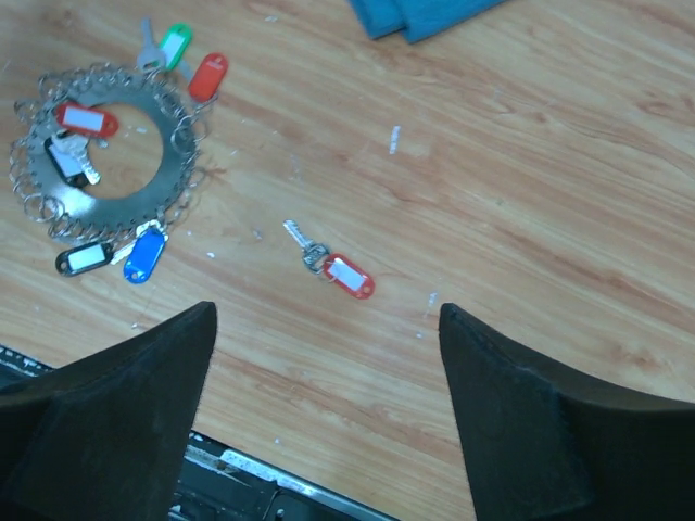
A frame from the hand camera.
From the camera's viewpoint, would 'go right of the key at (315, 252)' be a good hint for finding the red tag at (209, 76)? no
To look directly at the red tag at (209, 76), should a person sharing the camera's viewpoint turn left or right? left
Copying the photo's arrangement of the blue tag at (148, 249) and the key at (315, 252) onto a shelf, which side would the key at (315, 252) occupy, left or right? right
